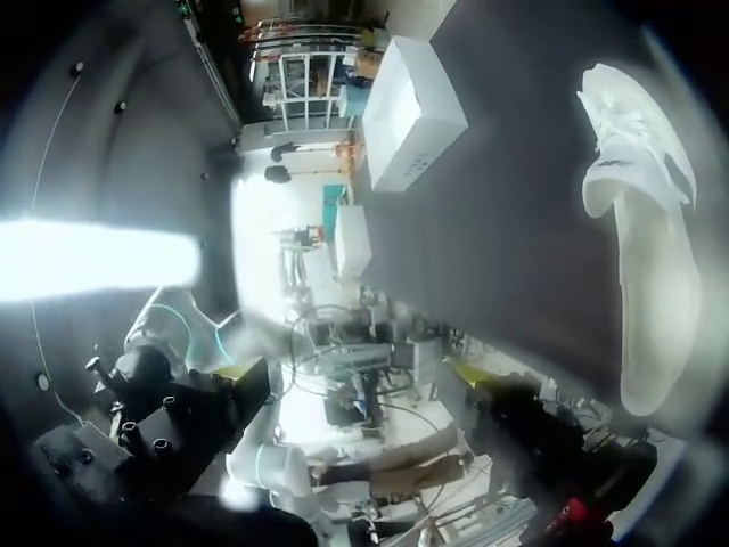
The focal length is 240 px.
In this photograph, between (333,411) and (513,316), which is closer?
(513,316)

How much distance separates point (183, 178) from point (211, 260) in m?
1.77

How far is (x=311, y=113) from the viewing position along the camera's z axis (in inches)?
160.61

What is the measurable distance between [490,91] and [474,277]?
34.4 centimetres

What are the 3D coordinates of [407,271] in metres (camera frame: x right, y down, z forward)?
(0.163, -0.010, 0.769)

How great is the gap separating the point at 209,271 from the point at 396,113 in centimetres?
476.7

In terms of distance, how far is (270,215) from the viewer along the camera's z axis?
14.493ft

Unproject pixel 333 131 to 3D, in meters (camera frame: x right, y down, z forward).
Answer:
(-0.507, -3.058, 4.476)

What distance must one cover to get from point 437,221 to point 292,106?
4759 mm

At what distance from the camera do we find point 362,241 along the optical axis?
1.24 m

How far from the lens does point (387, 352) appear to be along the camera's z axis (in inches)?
87.31

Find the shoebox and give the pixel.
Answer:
[416,103]

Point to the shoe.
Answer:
[644, 262]

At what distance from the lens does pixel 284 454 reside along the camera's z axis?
0.41 meters

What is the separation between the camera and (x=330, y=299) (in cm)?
436.5

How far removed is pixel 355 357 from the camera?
2165 millimetres

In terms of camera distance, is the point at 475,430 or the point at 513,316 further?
the point at 513,316

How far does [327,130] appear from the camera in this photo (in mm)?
4391

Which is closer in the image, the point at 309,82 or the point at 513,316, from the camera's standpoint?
the point at 513,316
